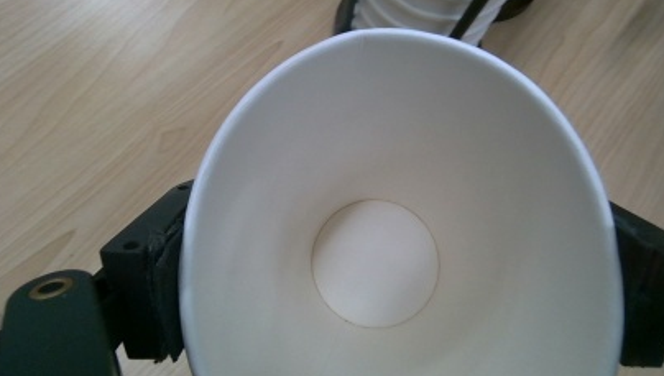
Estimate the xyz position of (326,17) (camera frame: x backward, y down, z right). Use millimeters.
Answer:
(-264, -127, -4)

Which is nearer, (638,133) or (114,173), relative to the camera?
(114,173)

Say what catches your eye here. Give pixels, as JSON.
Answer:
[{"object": "cup", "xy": [383, 156]}]

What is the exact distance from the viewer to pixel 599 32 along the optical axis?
287 mm

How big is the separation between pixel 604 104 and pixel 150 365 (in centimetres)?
34.4

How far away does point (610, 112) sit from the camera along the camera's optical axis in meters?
0.261

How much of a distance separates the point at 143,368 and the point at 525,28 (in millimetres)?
346

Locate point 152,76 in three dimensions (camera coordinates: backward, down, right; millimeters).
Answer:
(-235, -73, -118)

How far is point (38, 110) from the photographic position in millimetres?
220

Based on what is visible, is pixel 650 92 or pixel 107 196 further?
pixel 650 92

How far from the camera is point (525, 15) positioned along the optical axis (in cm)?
28.5

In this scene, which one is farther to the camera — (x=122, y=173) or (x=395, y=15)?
(x=122, y=173)

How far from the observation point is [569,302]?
7.0 cm

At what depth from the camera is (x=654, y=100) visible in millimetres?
269

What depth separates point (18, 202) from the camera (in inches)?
7.91

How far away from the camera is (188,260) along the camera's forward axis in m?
0.067

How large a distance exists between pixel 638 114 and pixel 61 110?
0.400 meters
